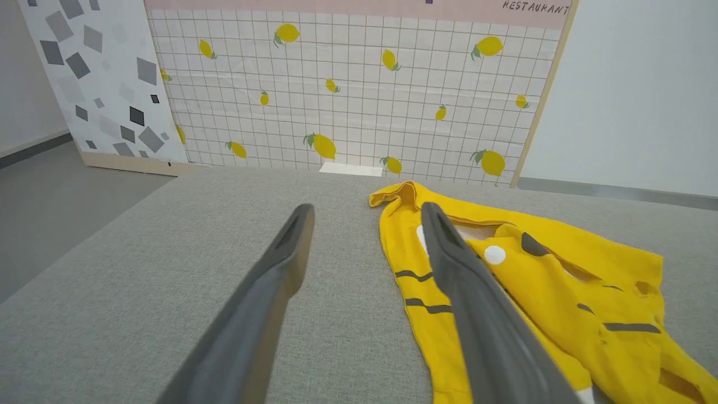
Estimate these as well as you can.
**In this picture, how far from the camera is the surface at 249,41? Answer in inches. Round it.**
The surface at 249,41 sits about 33 inches away.

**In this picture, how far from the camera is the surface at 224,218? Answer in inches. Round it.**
The surface at 224,218 sits about 14 inches away.

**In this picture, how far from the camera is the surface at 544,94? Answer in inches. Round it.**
The surface at 544,94 sits about 31 inches away.

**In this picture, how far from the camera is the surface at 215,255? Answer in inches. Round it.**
The surface at 215,255 sits about 12 inches away.

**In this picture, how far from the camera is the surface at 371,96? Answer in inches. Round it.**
The surface at 371,96 sits about 34 inches away.

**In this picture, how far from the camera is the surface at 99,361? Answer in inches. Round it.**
The surface at 99,361 sits about 8 inches away.

